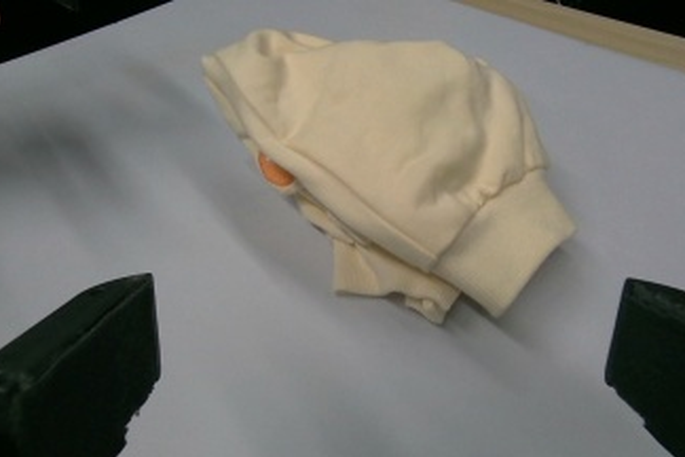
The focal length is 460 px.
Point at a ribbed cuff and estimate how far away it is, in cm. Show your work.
Pixel: (506, 248)
Endpoints: (477, 212), (538, 265)
Size in pixels = sqrt((538 - 477)^2 + (265 - 212)^2) = 81 px
Physical size ≈ 3.4 cm
Depth = focal length * physical size / size in pixels = 460 * 3.4 / 81 = 19.3 cm
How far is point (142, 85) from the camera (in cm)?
40.2
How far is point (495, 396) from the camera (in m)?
0.19
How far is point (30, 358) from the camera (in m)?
0.06
